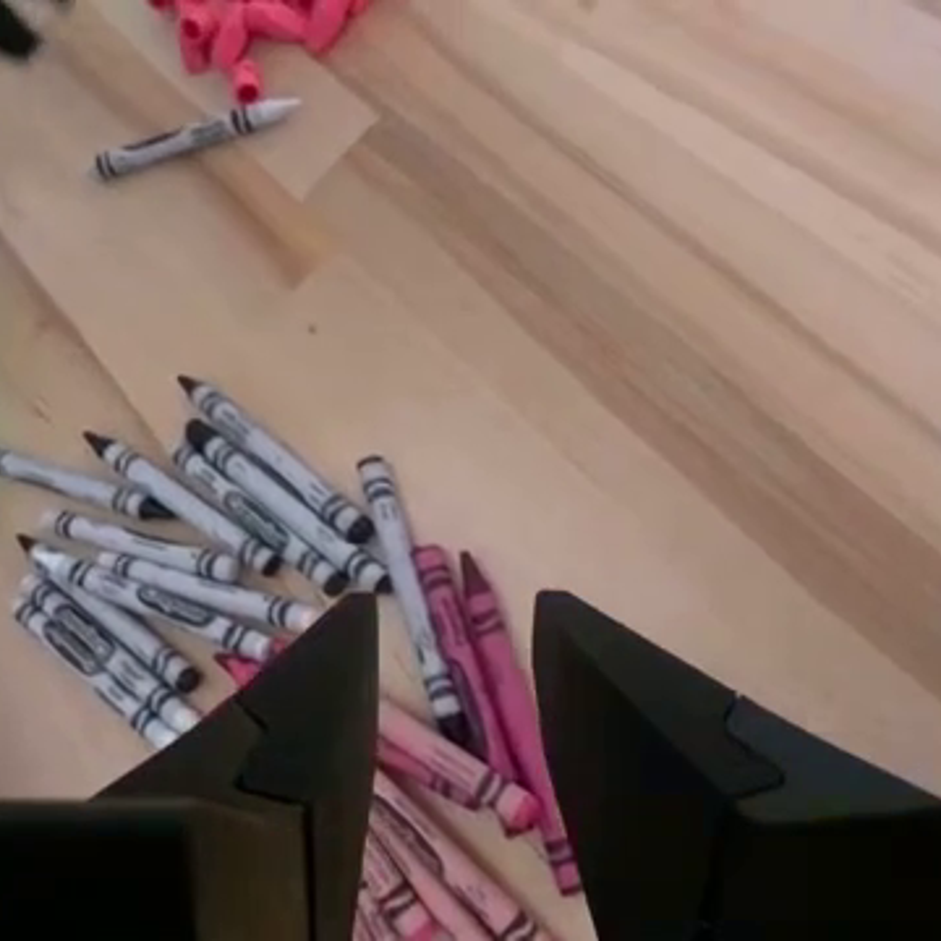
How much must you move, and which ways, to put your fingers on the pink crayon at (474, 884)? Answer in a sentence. Move the gripper 13 millimetres to the right, 118 millimetres down and 70 millimetres forward.
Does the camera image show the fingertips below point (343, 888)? Nope.
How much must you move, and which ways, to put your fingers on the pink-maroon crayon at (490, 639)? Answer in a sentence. Move the gripper 19 millimetres to the right, 68 millimetres down and 107 millimetres forward.
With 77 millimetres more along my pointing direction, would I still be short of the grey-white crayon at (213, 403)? yep
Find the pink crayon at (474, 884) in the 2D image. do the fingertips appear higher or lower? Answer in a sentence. The fingertips are higher in the 2D image.
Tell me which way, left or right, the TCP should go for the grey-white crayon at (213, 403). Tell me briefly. My answer: left.
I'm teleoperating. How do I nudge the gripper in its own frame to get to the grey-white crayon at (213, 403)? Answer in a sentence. Move 68 millimetres to the left, 21 millimetres down and 180 millimetres forward.
